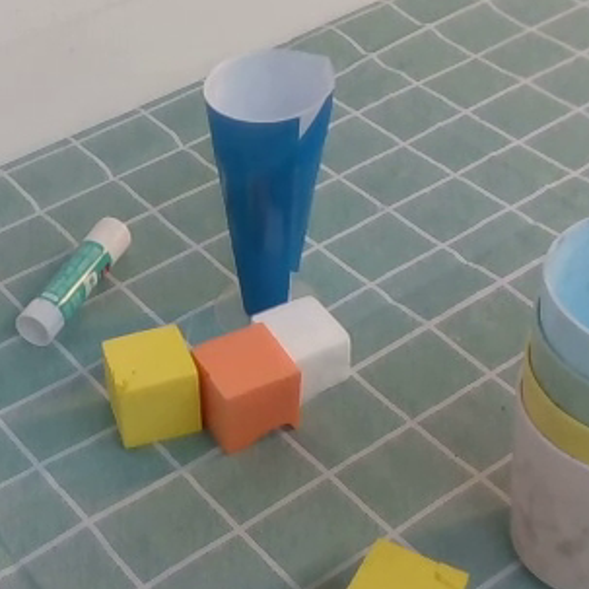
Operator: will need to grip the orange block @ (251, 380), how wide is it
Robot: approx. 4.1 centimeters
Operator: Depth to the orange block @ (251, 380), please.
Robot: approx. 48.5 centimeters
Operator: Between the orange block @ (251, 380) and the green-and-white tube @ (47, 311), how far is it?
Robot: approx. 11.8 centimeters
